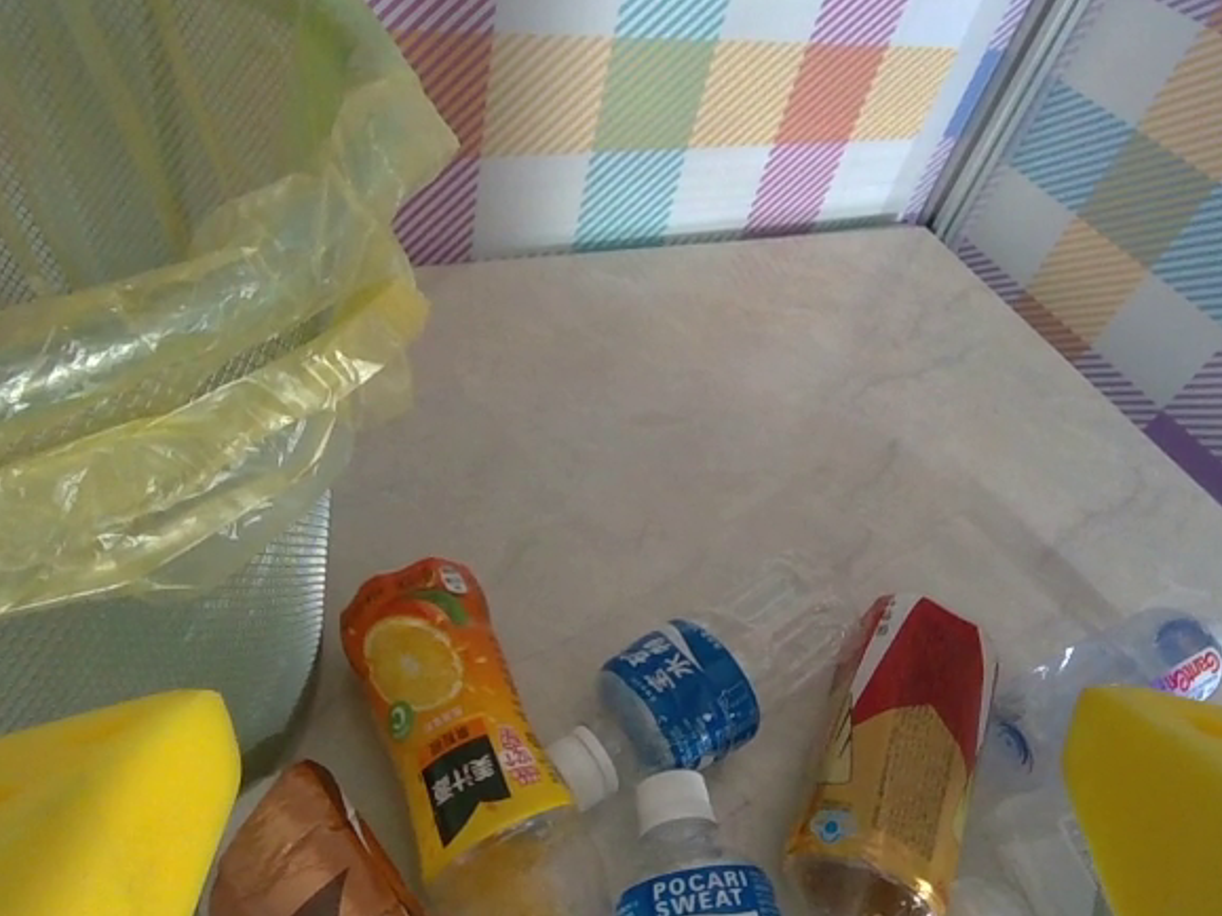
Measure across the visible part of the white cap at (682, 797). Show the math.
Actual span ≈ 3.0 cm
Edge pixels: (637, 806), (708, 793)
Span in pixels = √((708 - 637)² + (806 - 793)²) = 72 px
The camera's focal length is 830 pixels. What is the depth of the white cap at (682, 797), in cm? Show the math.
Depth = focal length · actual span / span in pixels = 830 · 3.0 / 72 = 34.6 cm
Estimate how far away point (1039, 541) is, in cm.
55.9
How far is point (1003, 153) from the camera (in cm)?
82.0
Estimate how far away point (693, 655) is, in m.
0.365
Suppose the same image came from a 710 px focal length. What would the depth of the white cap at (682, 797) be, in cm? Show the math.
Depth = focal length · actual span / span in pixels = 710 · 3.0 / 72 = 29.6 cm
